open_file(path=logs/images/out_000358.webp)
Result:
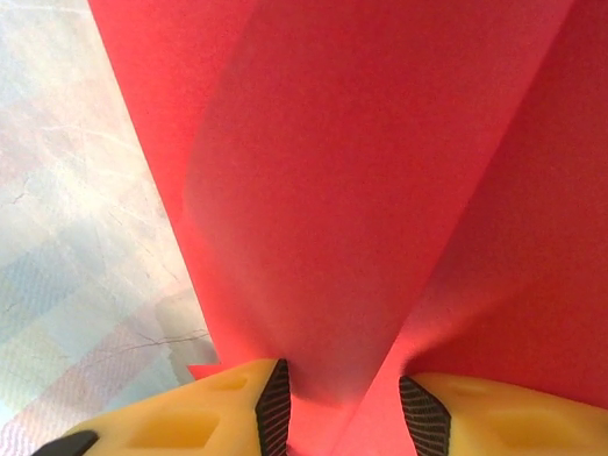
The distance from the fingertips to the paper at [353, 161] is 0.05 m.
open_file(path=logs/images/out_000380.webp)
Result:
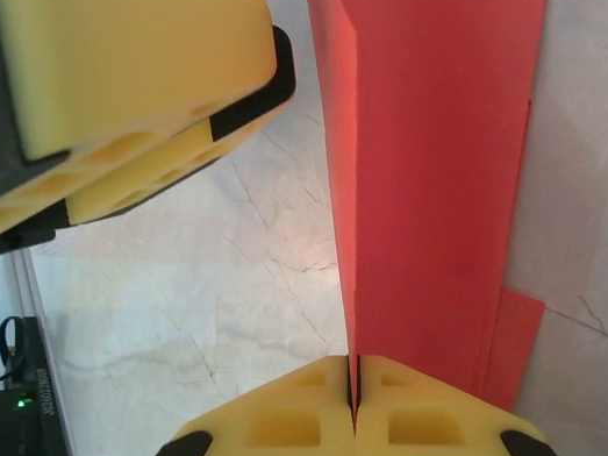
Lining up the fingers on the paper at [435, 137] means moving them 0.02 m to the right and 0.04 m up.
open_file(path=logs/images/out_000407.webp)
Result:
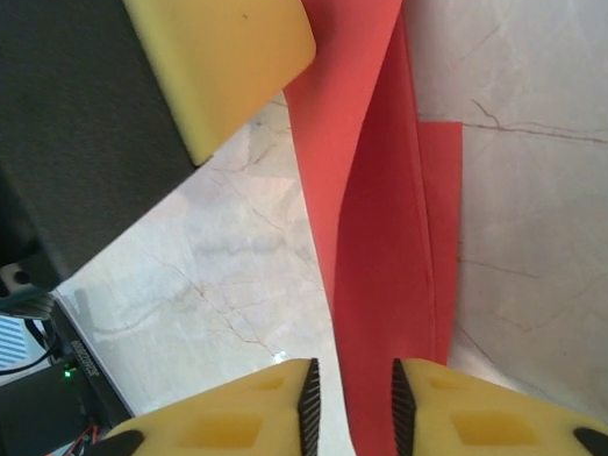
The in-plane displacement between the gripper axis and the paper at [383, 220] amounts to 0.01 m to the right and 0.02 m up.
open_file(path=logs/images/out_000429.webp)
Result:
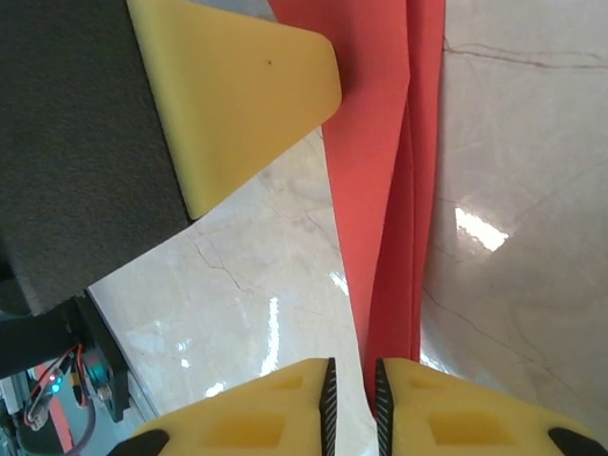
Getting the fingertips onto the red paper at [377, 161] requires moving 0.00 m to the right, 0.04 m up and 0.02 m forward.
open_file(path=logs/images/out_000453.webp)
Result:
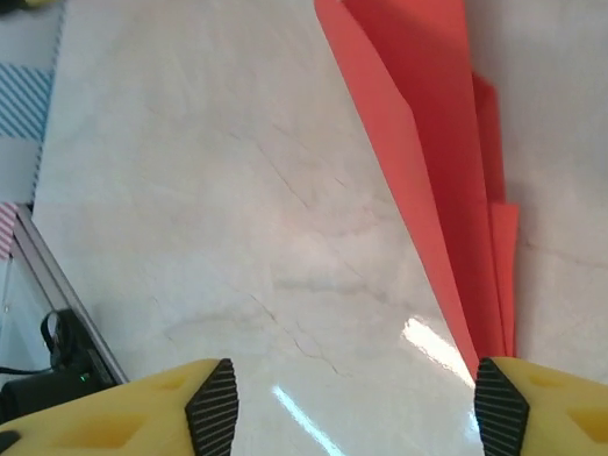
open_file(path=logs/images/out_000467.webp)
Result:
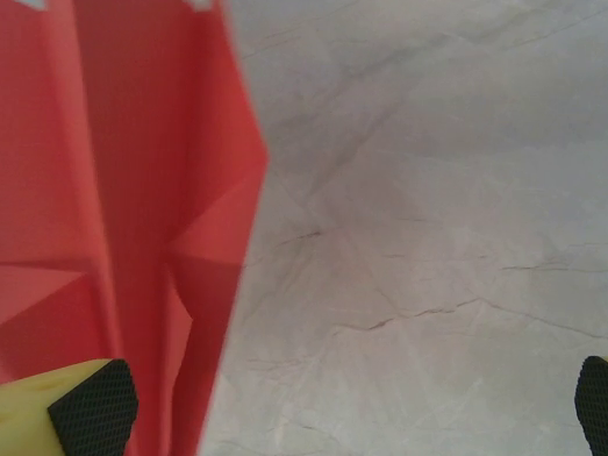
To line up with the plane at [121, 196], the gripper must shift left.
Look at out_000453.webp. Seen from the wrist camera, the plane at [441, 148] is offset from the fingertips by 0.04 m to the right.
